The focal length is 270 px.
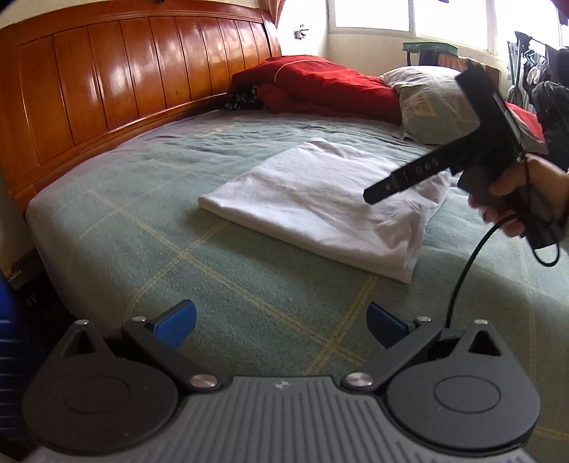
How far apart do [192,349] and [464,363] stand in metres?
0.169

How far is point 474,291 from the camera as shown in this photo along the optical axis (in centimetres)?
18.1

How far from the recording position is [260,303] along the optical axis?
19.3cm

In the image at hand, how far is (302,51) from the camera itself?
1736 mm

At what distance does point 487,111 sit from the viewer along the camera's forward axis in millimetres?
140

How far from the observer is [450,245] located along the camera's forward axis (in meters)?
0.232

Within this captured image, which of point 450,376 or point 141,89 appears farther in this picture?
point 141,89

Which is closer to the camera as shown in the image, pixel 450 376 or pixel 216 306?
pixel 450 376

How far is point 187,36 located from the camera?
77.2 centimetres

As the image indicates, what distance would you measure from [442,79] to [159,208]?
86.5cm

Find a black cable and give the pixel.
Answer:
[473,256]

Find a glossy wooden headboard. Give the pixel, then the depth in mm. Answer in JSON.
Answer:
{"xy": [135, 78], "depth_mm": 662}

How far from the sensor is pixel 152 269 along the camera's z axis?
22.8 cm

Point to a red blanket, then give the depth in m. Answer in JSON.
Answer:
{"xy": [320, 86], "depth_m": 0.756}

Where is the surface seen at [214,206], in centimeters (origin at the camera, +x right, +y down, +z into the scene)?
(-7.1, -3.6, 27.5)

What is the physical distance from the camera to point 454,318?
0.538 feet

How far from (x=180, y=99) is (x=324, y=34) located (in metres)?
1.954

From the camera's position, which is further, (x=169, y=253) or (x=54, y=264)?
(x=54, y=264)

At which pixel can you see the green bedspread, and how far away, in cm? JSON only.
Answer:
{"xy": [178, 232], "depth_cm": 26.6}

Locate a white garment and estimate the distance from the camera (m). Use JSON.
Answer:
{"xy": [320, 207], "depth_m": 0.272}

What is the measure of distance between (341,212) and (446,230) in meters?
0.122

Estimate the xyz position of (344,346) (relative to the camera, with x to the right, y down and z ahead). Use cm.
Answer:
(4.1, 6.9, 16.1)

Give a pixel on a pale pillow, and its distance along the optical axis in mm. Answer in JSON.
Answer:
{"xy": [430, 103], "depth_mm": 555}
